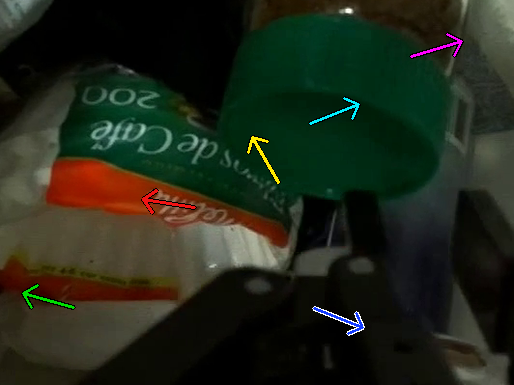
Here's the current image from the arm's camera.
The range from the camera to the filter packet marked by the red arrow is 8.6 inches.
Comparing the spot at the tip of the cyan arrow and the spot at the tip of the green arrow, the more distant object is the spot at the tip of the green arrow.
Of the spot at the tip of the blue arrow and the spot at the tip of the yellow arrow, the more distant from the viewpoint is the spot at the tip of the yellow arrow.
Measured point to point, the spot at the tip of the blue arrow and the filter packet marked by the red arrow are 5.0 inches apart.
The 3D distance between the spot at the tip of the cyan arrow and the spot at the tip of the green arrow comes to 7.4 inches.
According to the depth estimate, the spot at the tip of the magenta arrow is 7.7 inches from the camera.
